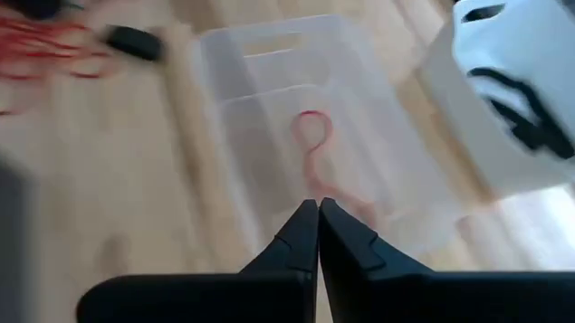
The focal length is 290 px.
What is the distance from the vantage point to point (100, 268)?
216 mm

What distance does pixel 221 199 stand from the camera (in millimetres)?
251

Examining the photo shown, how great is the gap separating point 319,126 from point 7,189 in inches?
10.30

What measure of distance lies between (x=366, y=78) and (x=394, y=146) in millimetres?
87

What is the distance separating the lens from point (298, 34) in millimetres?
341

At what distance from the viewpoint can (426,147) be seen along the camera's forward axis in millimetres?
308

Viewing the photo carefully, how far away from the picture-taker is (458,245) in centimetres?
27.0

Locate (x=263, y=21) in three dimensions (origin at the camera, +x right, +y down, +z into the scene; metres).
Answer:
(-0.028, -0.162, 0.340)

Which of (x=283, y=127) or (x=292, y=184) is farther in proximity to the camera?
(x=283, y=127)

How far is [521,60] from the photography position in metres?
0.35

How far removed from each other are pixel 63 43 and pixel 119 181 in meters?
0.16

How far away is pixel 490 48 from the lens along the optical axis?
1.190ft

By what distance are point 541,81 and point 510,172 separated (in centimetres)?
15.5

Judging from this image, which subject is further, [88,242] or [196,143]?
[196,143]

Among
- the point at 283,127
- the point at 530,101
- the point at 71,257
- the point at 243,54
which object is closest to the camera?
the point at 71,257

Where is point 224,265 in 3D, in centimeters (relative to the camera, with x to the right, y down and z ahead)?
(-5.0, 8.2, 23.1)

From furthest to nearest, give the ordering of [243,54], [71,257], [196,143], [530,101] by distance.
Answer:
[530,101] → [243,54] → [196,143] → [71,257]

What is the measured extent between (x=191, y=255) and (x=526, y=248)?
1.025 feet

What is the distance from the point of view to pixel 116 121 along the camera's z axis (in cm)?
26.3

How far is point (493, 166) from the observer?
28.0cm

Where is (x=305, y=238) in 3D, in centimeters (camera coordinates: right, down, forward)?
(0.4, 1.9, 7.2)

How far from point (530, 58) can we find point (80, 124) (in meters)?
0.48
